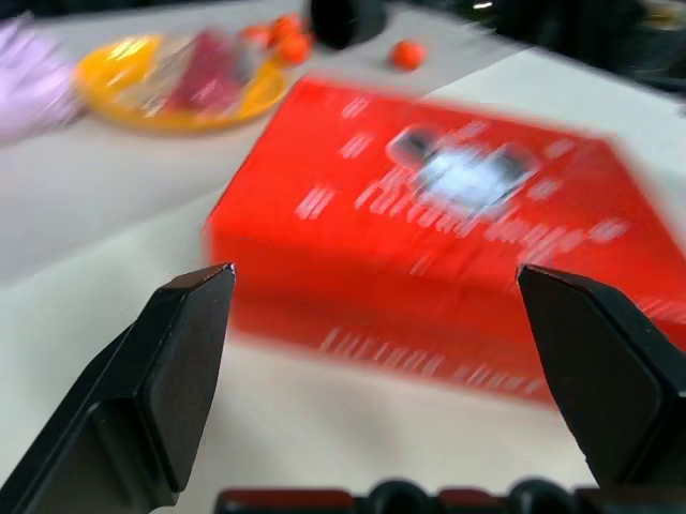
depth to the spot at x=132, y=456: 6 cm.
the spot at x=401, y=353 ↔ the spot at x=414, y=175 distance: 9 cm.
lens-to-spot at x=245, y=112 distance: 36 cm.
